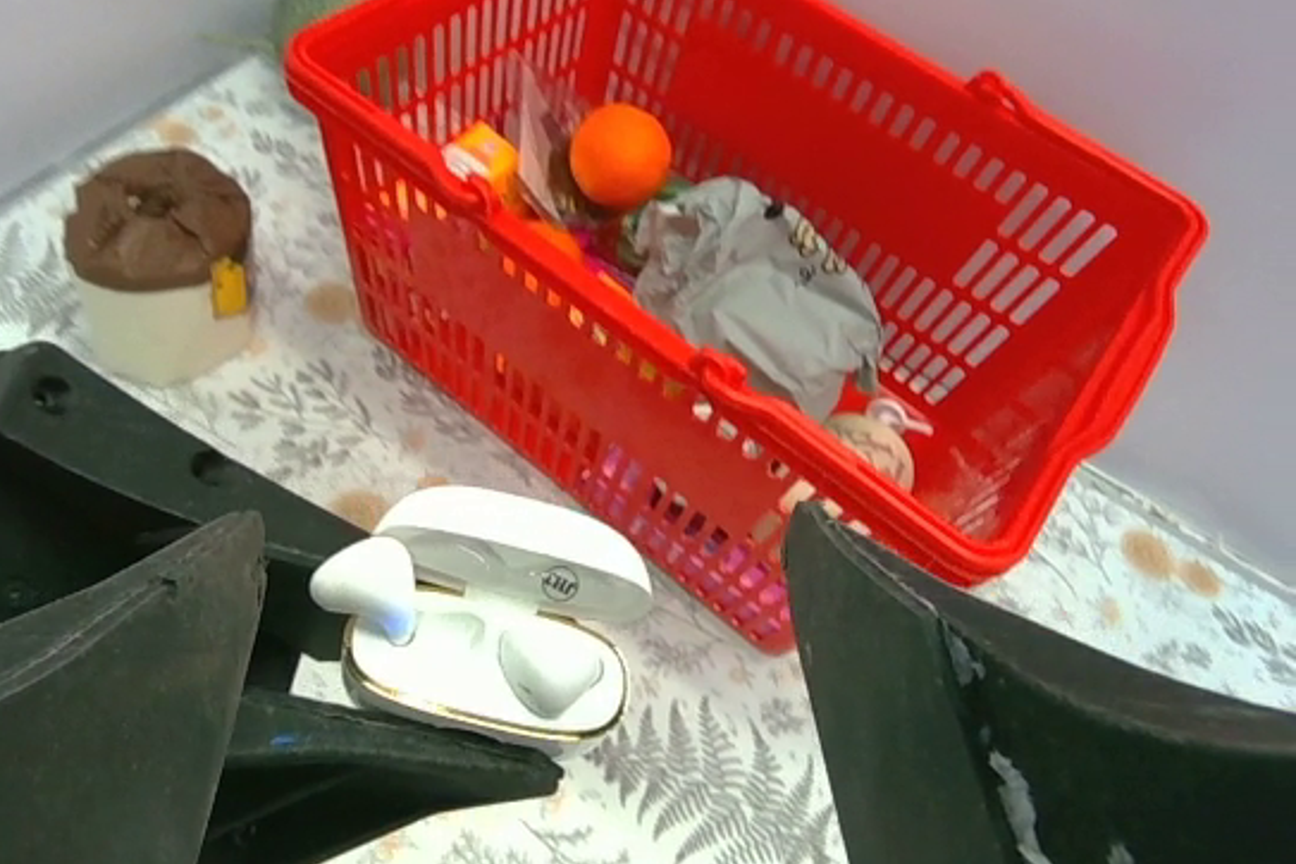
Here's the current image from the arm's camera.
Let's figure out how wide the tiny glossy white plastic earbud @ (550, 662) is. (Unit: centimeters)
That'd be about 1.6 centimeters.
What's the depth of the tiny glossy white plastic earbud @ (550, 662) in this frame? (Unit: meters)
Estimated at 0.166 meters.
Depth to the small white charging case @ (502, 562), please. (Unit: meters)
0.171 meters from the camera.
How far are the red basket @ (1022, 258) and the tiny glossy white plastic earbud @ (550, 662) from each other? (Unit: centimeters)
They're about 56.0 centimeters apart.
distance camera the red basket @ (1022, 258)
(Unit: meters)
Roughly 0.606 meters from the viewpoint.
